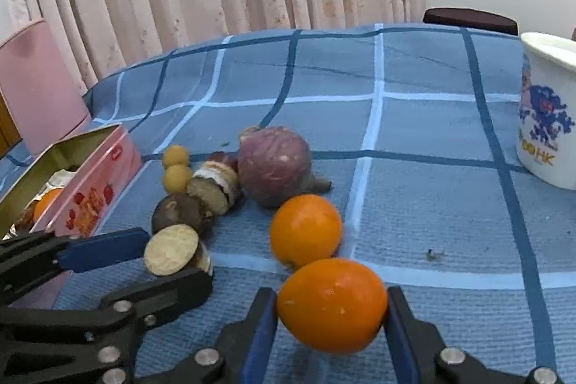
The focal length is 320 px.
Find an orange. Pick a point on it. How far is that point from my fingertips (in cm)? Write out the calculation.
Where the fingertips would meet: at (329, 304), depth ≈ 12.9 cm
Orange: at (332, 305), depth ≈ 9.8 cm
Ahead = object depth - fingertip depth = 9.8 - 12.9 = -3.1 cm
Right of the fingertips ≈ 0.1 cm
Down from the fingertips ≈ -0.9 cm
Distance = √(ahead² + right² + down²) = √((-3.1)² + 0.1² + (-0.9)²) = 3.2 cm
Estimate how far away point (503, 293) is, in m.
0.140
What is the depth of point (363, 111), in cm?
28.5
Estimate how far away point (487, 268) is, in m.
0.152
